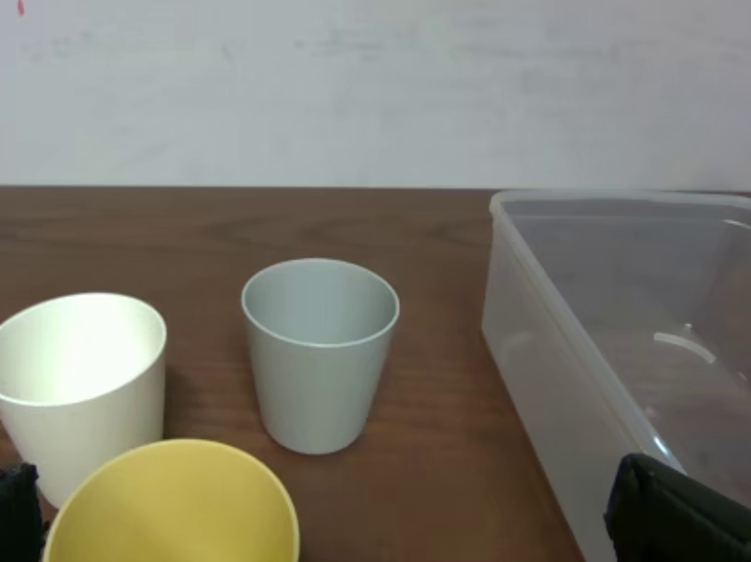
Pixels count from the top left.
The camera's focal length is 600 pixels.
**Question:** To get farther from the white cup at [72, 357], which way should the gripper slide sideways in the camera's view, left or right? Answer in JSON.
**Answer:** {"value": "right"}

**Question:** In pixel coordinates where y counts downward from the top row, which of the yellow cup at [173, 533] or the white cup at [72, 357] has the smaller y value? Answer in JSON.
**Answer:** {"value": "the white cup"}

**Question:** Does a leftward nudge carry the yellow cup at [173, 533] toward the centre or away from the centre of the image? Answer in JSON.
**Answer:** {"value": "away from the centre"}

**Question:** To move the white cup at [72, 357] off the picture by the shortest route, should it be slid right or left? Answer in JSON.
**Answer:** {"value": "left"}

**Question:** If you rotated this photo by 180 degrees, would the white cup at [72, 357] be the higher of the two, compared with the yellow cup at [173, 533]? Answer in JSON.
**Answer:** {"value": "no"}

